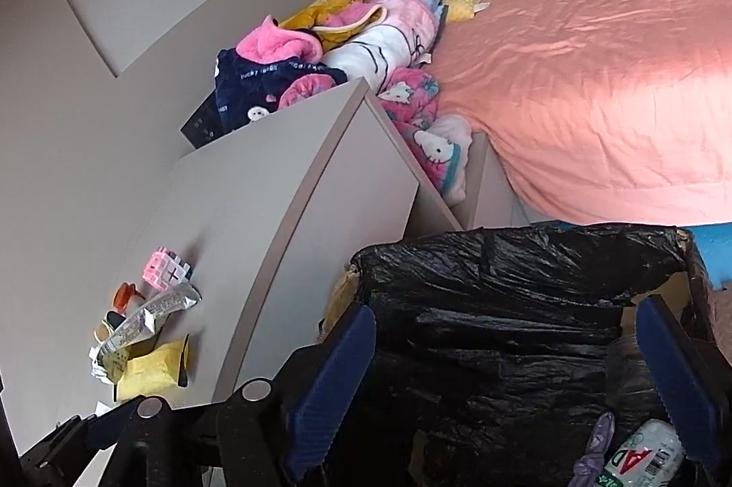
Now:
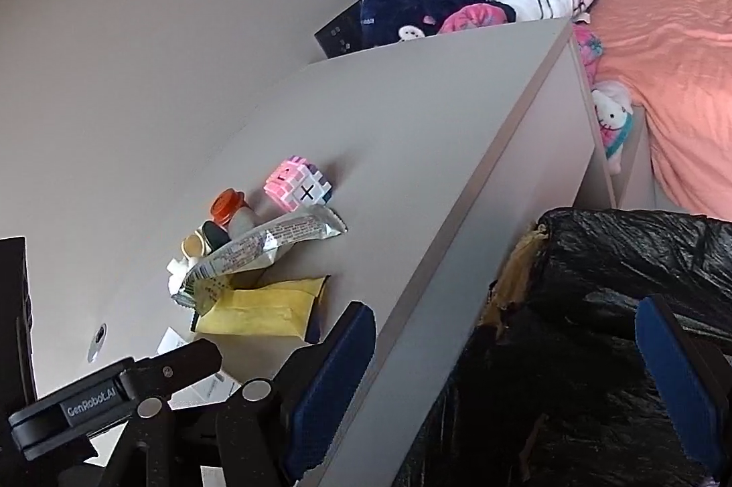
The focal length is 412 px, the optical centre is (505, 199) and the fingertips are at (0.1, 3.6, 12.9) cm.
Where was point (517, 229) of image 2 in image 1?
[336, 272]
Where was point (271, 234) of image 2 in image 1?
[147, 311]
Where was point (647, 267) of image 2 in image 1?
[448, 282]
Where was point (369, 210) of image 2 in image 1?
[214, 279]
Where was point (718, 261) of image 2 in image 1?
[502, 264]
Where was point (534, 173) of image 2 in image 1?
[349, 221]
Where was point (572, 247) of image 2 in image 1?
[384, 278]
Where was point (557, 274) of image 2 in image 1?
[383, 304]
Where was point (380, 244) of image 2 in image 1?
[221, 303]
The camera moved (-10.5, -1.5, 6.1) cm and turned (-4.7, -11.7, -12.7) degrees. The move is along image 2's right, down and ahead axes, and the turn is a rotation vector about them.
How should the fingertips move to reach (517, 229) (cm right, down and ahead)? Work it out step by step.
In image 1: (336, 272)
Lens distortion: too large to triangulate
Depth ≈ 34.8 cm
Right of the camera = (x - centre x) · depth / focal length = (517 - 505) · 34.8 / 412 = 1.0 cm
Down from the camera = (y - centre y) · depth / focal length = (229 - 199) · 34.8 / 412 = 2.5 cm
Offset = (right, down, depth) - fingertips = (1.0, 2.5, 34.8) - (0.1, 3.6, 12.9) = (0.9, -1.1, 21.9) cm
If I closed now, would that point be between the fingertips? no
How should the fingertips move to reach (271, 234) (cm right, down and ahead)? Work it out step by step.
In image 1: (147, 311)
Lens distortion: too large to triangulate
Depth ≈ 24.9 cm
Right of the camera ≈ -16.1 cm
Down from the camera ≈ 2.4 cm
Offset = (right, down, depth) - fingertips = (-16.1, 2.4, 24.9) - (0.1, 3.6, 12.9) = (-16.2, -1.2, 12.0) cm
If I closed now, would that point be between the fingertips? no
